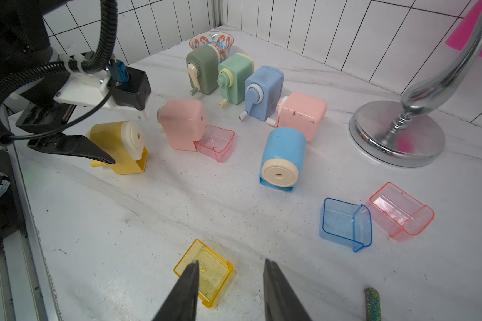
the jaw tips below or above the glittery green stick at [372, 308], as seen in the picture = above
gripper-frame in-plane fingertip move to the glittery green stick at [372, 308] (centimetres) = right 16.0, down 14.4
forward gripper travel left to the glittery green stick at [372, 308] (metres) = 0.062
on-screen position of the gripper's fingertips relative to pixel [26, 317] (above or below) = above
